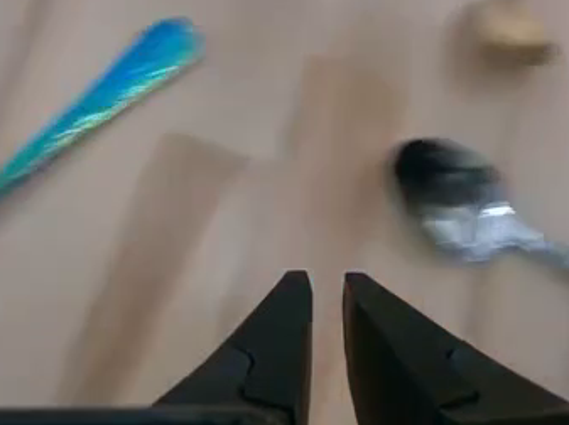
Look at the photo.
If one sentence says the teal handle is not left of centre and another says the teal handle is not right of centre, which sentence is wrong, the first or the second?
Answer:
the first
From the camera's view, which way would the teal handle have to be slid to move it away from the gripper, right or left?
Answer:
left
